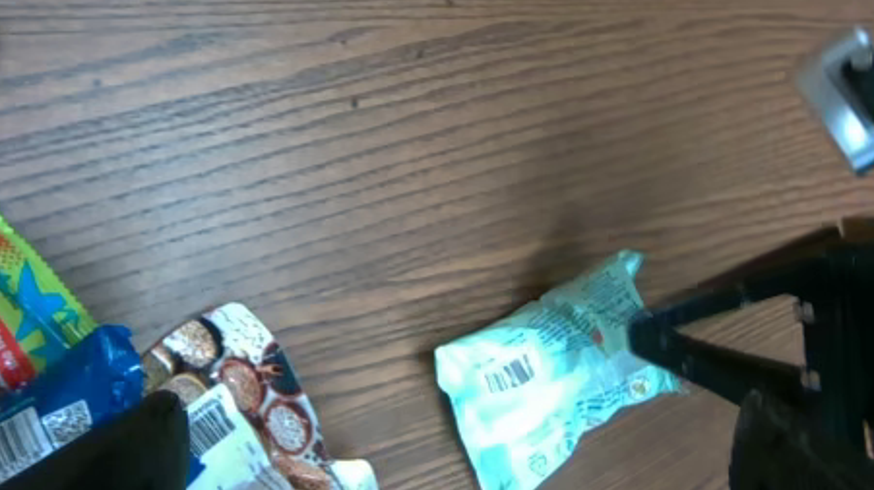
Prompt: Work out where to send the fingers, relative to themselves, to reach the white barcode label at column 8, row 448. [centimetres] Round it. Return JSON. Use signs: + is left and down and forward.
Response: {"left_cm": 13, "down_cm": 7, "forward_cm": 6}

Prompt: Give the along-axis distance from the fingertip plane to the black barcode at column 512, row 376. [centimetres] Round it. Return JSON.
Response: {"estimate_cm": 15}

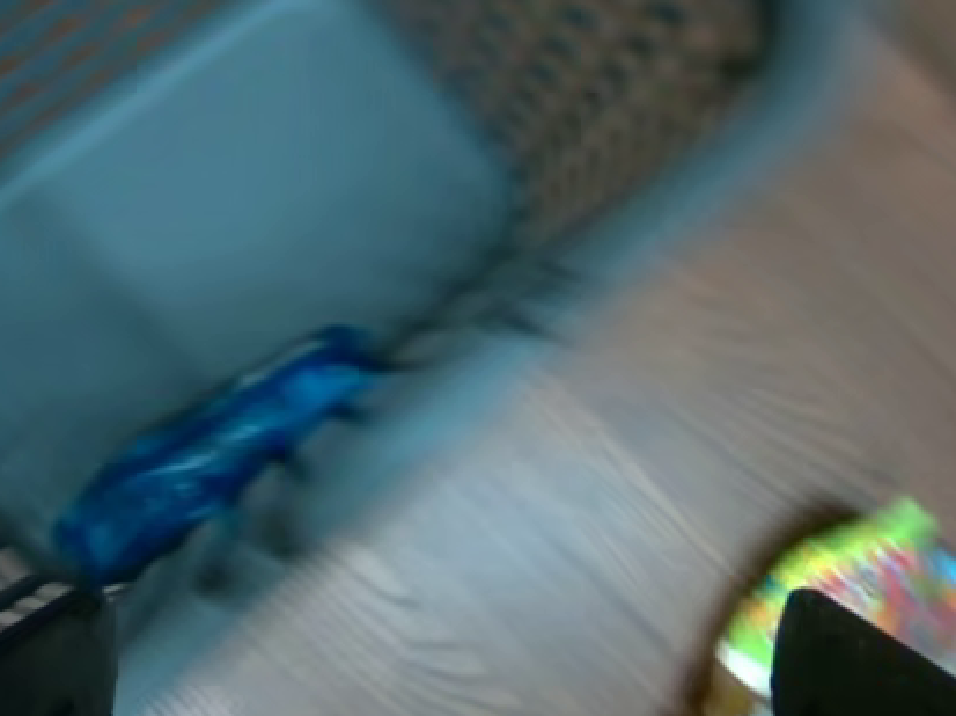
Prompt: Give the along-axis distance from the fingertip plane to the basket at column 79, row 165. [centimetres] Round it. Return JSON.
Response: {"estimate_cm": 38}

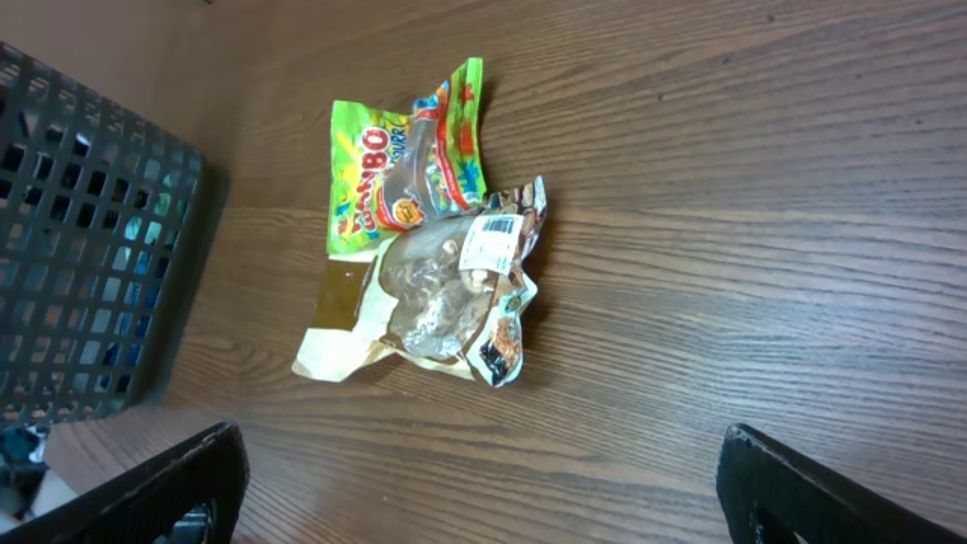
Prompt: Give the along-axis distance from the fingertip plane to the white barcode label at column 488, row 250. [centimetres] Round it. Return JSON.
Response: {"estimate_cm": 25}

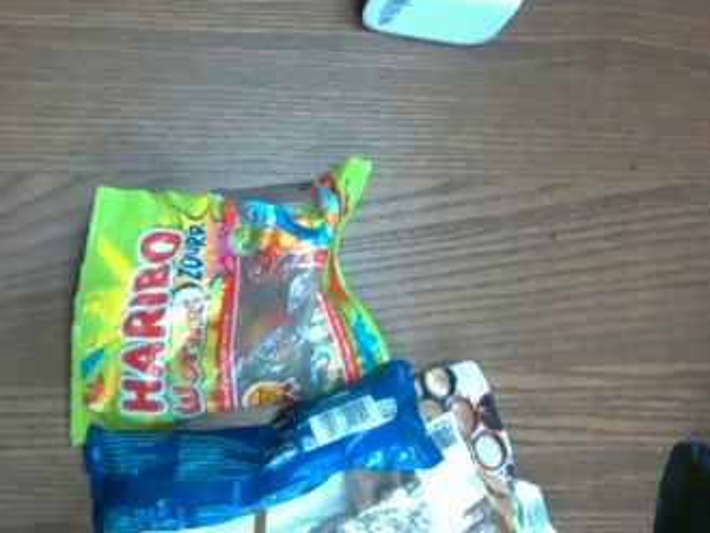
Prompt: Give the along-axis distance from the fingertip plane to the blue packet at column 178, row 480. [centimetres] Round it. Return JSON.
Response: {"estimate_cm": 20}

